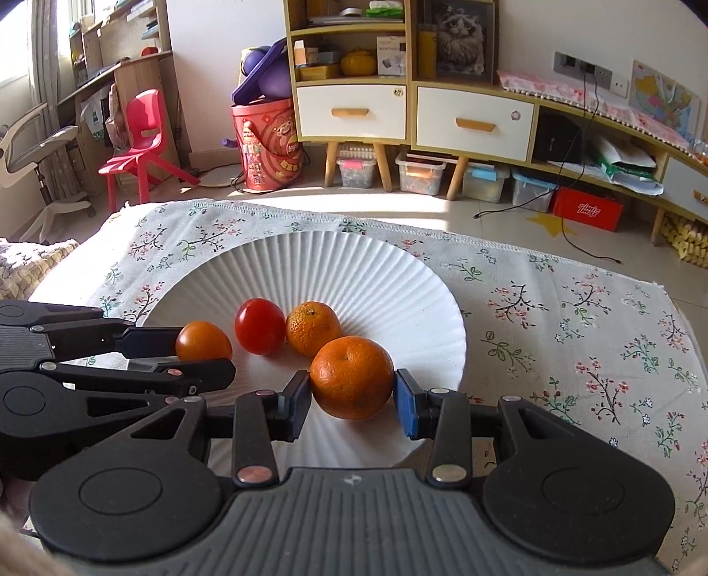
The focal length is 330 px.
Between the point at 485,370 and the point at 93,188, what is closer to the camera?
the point at 485,370

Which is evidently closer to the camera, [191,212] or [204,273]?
[204,273]

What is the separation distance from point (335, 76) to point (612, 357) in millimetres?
1098

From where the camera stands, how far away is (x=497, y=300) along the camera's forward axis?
258mm

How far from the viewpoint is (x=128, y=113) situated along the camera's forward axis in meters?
1.05

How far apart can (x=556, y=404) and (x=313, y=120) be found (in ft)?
3.47

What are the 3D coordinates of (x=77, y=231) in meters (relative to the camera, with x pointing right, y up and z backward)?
(-1.343, 0.343, -1.171)

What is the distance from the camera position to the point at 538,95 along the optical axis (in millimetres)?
736

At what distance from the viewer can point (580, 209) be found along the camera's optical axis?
0.92 meters

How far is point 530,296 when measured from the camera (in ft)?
0.85

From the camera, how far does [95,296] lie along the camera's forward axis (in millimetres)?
275

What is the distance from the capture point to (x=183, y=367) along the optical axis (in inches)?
5.62

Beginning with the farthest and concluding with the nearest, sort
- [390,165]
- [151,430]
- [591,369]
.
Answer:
[390,165], [591,369], [151,430]

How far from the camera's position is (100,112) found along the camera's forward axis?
1128 millimetres

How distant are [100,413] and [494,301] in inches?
10.75

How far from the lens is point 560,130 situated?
0.78 metres

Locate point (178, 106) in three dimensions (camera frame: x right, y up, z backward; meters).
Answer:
(-0.875, 0.990, -1.287)

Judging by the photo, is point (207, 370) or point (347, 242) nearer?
point (207, 370)

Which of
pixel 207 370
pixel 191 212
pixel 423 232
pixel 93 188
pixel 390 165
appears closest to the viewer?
pixel 207 370

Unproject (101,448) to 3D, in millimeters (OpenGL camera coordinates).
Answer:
(-55, -32, -51)

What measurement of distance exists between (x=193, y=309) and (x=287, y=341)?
75mm

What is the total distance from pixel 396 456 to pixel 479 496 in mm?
82

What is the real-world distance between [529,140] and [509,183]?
229 mm
